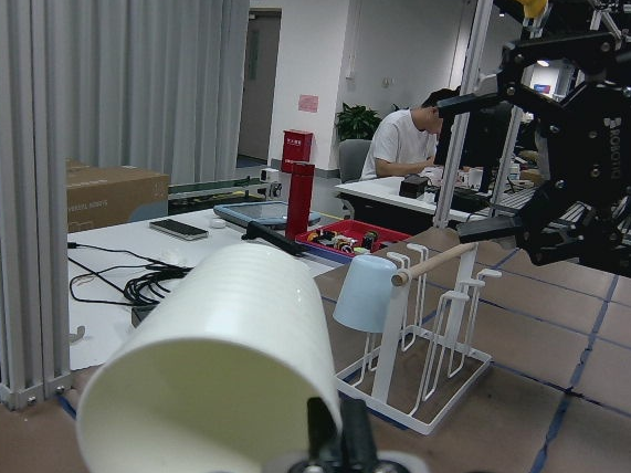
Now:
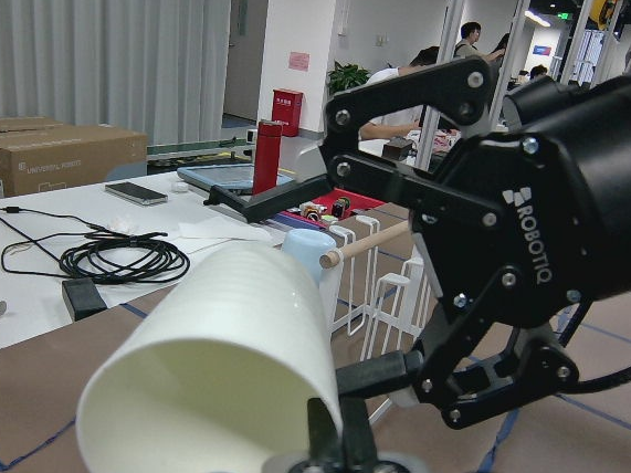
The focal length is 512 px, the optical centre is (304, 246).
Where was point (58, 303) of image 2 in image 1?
[128, 327]
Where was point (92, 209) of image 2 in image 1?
[142, 244]
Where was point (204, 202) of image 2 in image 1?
[242, 237]
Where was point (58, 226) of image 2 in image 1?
[114, 259]
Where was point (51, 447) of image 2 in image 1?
hidden
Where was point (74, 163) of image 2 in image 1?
[100, 203]
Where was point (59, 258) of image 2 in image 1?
[122, 287]
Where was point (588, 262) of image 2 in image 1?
moved
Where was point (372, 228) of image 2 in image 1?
[423, 254]
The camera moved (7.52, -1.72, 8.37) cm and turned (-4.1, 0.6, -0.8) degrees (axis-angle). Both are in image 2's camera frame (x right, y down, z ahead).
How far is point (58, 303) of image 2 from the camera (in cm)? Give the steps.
Match in image 1: (128, 327)
Lens distortion: small
Corrected for the turn = (128, 327) rotated by (4.1, -0.6, 0.8) degrees = (123, 288)
Disparity in x = 123 − 58 = 65 px
Pixels from centre = 123 − 304 = -181 px
Depth = (focal length × move right − pixels from centre × move ahead) ÷ disparity = (512 × 7.52 − (-181) × 8.37) ÷ 65 = (3850.24 − (-1514.97)) ÷ 65 = 5365.21 ÷ 65 = 82.5 cm
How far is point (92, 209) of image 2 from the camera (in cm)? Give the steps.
Match in image 1: (142, 244)
Lens distortion: small
Corrected for the turn = (142, 244) rotated by (4.1, -0.6, 0.8) degrees = (136, 205)
Disparity in x = 136 − 92 = 44 px
Pixels from centre = 136 − 304 = -168 px
Depth = (focal length × move right − pixels from centre × move ahead) ÷ disparity = (512 × 7.52 − (-168) × 8.37) ÷ 44 = (3850.24 − (-1406.16)) ÷ 44 = 5256.4 ÷ 44 = 119.5 cm
